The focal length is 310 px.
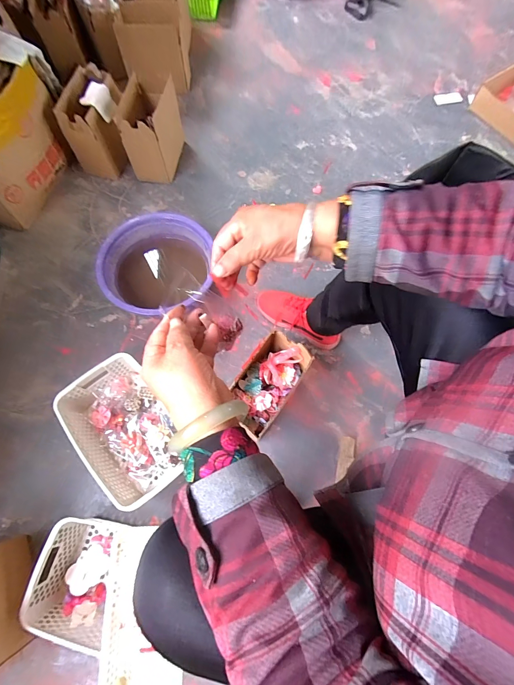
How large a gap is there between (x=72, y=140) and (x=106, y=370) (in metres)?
0.722

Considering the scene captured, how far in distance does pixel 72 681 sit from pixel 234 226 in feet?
2.901

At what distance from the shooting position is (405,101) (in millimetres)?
1222

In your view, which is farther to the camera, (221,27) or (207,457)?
(221,27)

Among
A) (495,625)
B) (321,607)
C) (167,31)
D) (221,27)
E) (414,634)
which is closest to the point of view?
(495,625)

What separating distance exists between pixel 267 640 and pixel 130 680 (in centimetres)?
53.5

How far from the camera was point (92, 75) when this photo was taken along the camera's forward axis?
3.235ft

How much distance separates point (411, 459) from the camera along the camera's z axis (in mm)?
240

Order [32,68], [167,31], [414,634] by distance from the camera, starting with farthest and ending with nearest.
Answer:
[167,31], [32,68], [414,634]

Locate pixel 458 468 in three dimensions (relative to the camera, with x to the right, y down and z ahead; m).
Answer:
(0.134, 0.086, 0.199)

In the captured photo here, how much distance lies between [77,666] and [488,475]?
0.848 m

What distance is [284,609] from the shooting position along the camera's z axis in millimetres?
191

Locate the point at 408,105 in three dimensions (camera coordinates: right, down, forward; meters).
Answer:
(0.557, -0.857, 1.215)

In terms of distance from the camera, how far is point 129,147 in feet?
3.097

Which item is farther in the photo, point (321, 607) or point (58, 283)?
point (58, 283)

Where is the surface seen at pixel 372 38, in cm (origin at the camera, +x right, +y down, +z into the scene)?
(47.1, -122.5, 137.1)

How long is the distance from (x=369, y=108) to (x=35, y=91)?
1068 millimetres

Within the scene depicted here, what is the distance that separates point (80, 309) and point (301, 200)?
29.39 inches

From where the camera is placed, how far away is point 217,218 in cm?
101.9

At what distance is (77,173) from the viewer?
3.468ft

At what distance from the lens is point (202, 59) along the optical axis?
1313 mm

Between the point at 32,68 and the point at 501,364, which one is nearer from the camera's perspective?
the point at 501,364

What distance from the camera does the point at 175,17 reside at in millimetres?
1188
